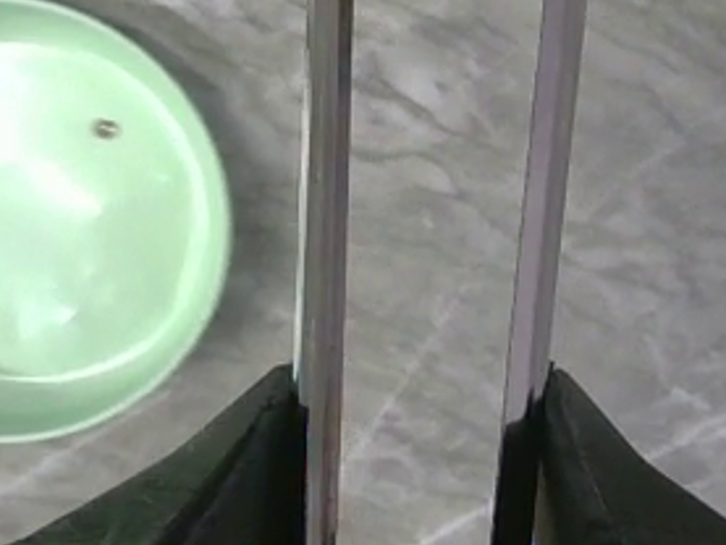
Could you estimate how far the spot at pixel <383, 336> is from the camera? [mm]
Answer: Estimated at 307 mm.
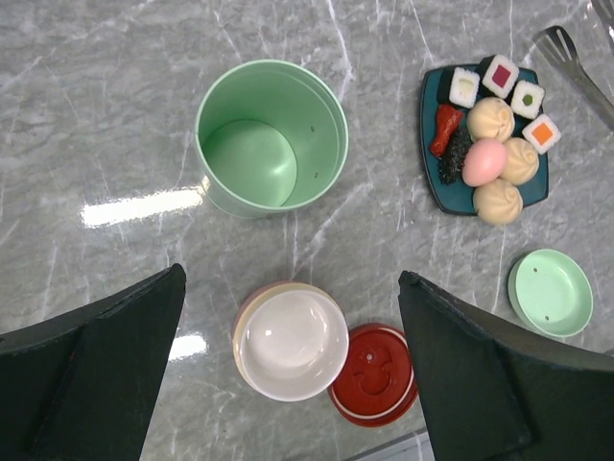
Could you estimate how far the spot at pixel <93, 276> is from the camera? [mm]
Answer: Estimated at 367 mm.
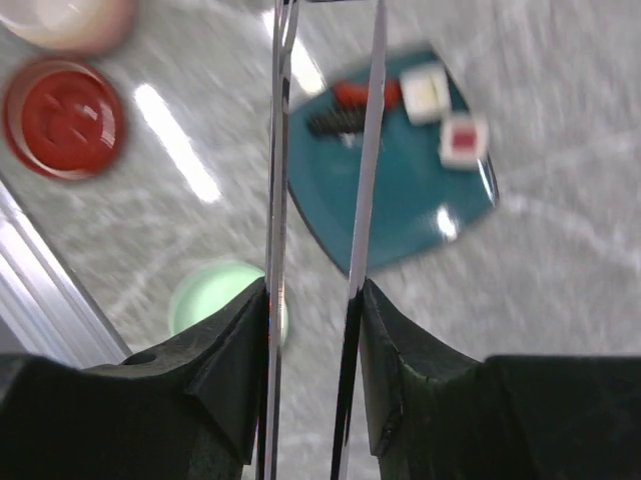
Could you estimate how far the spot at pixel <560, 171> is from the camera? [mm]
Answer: Estimated at 395 mm.
